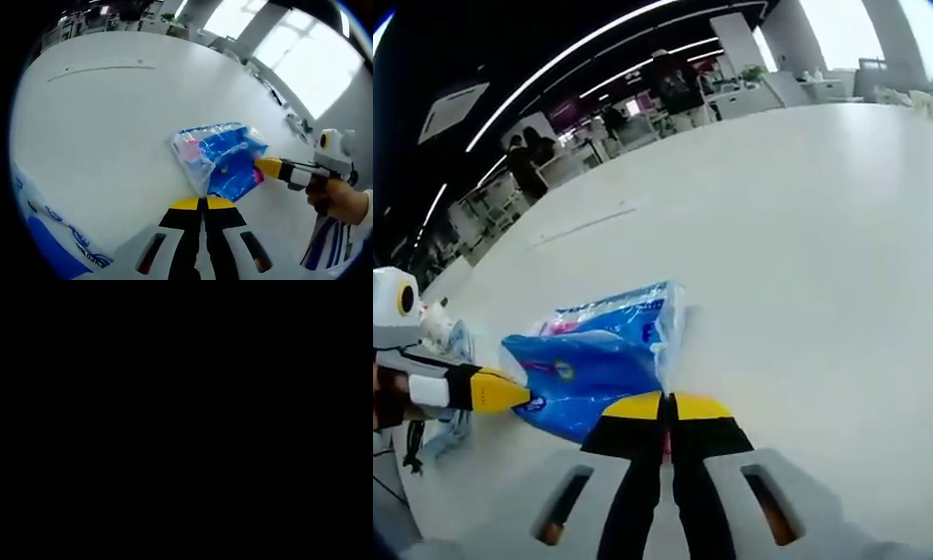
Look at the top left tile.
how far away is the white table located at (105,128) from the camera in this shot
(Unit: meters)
roughly 0.116 m
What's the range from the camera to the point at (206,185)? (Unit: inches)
roughly 4.7 in
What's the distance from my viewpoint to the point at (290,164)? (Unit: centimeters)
roughly 14.2 cm
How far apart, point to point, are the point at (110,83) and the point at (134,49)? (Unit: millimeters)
roughly 226 mm
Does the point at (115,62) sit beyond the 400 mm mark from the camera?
no
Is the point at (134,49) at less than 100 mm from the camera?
no
